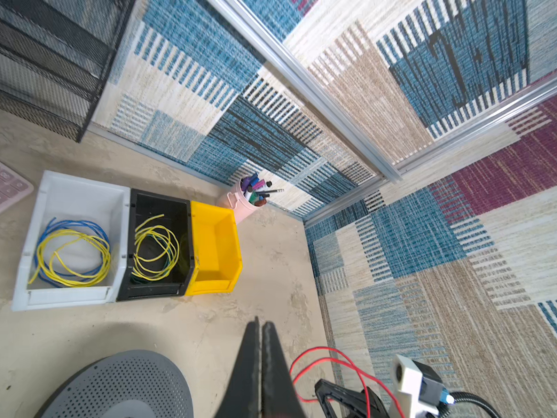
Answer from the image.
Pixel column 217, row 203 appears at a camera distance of 67 centimeters.
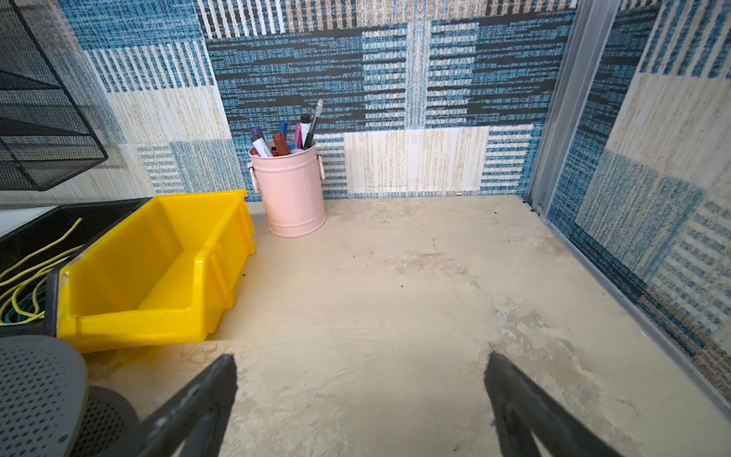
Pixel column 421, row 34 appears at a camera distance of 39 centimeters.
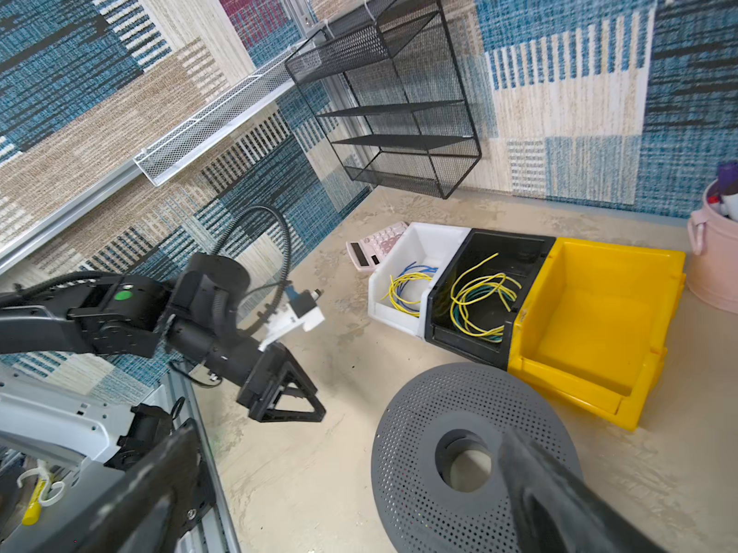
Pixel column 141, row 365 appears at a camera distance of 74 centimeters.
